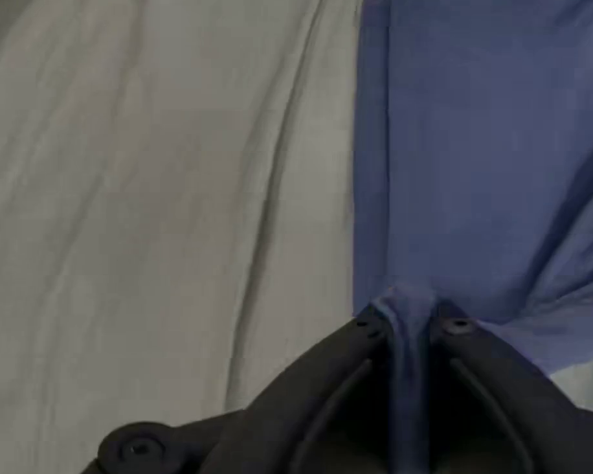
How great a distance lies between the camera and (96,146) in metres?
0.204

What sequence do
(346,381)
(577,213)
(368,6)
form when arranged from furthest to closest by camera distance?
(368,6), (577,213), (346,381)

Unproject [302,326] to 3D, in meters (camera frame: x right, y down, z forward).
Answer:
(0.001, 0.038, 0.155)

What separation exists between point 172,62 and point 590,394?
286mm

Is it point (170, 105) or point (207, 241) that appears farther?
point (170, 105)

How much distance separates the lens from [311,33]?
7.69 inches

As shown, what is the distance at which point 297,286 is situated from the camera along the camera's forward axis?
0.524 feet

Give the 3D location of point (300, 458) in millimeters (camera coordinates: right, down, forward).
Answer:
(-2, 40, 61)

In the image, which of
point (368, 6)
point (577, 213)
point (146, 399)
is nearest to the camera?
point (577, 213)

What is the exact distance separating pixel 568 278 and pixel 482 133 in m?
0.080

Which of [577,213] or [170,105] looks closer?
[577,213]

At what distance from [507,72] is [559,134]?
0.146 ft

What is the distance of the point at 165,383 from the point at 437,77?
199 mm

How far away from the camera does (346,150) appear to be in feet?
0.561

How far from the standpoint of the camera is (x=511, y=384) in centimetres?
6.5

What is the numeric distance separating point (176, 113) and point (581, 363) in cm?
23.9

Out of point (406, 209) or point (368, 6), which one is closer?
point (406, 209)

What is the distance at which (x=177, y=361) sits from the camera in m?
0.162

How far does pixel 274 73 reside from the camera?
0.192 m

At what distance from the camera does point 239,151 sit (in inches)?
7.18

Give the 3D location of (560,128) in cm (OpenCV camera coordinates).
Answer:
(13.0, -5.0, 14.4)

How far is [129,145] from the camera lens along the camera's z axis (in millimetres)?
199

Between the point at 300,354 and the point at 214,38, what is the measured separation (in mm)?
187
